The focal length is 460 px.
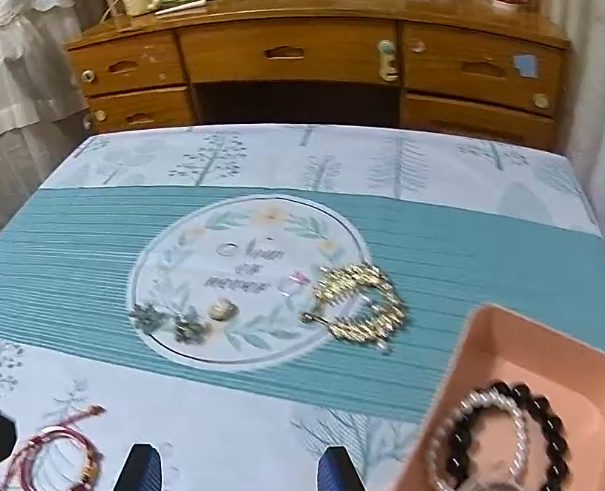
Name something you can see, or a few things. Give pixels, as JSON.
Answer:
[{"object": "pearl bracelet", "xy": [471, 433]}, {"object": "black bead bracelet", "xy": [527, 440]}, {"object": "gold bracelet", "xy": [360, 300]}]

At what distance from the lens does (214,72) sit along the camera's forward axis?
101.4 centimetres

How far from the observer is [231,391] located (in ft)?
0.943

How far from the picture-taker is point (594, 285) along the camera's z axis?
1.122ft

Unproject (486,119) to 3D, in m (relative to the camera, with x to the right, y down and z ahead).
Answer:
(0.396, -0.286, 0.903)

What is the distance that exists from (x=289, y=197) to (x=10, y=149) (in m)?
1.148

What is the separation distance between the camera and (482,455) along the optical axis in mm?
239

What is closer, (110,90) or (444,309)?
(444,309)

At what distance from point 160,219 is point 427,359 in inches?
11.40

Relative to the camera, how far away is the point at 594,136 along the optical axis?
656 millimetres

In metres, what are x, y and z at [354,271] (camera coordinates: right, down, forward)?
(0.041, 0.020, 0.360)

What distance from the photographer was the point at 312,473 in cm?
24.1

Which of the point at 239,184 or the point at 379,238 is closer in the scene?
the point at 379,238

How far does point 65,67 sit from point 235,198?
3.414 feet

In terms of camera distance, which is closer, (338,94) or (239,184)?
(239,184)

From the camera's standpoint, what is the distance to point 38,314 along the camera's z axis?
35.9 centimetres

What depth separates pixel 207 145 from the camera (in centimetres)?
55.5

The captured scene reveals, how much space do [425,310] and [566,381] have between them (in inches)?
4.64
